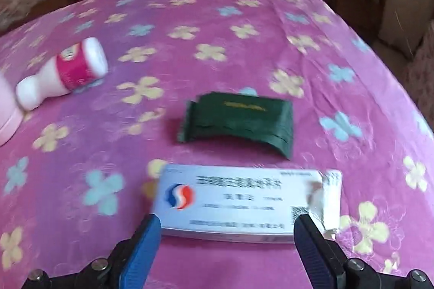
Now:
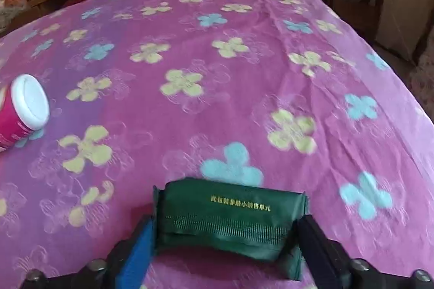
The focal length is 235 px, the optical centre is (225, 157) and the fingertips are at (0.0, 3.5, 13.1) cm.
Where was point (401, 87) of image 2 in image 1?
[379, 64]
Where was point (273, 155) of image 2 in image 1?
[273, 96]
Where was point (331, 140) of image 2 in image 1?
[315, 91]
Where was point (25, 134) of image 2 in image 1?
[89, 81]
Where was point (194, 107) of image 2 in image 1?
[219, 66]
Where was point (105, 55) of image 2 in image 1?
[147, 32]
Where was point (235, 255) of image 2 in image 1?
[241, 139]
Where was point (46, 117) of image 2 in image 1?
[106, 70]
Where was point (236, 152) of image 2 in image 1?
[248, 93]
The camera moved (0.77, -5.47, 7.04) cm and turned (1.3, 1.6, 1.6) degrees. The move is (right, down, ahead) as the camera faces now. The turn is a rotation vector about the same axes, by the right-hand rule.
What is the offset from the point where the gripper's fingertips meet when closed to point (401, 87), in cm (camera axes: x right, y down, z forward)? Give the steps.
Match in image 1: (379, 64)
Lens distortion: too large to triangulate
Depth by eye ~ 21.5 cm
Right of the camera ~ 21.2 cm
Down from the camera ~ -8.5 cm
Offset = (right, down, depth) - fingertips = (21.2, -8.5, 21.5) - (0.0, 3.5, 13.1) = (21.2, -12.0, 8.4) cm
Would the fingertips close on that exact spot? no
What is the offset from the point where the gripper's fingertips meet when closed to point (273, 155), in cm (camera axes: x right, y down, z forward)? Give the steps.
Match in image 1: (273, 96)
Lens distortion: too large to triangulate
Depth by eye ~ 15.2 cm
Right of the camera = (x - centre x) * depth / focal length = (273 - 225) * 15.2 / 235 = 3.1 cm
Down from the camera = (y - centre y) * depth / focal length = (155 - 157) * 15.2 / 235 = -0.1 cm
Offset = (right, down, depth) - fingertips = (3.1, -0.1, 15.2) - (0.0, 3.5, 13.1) = (3.1, -3.6, 2.1) cm
Would the fingertips close on that exact spot? no
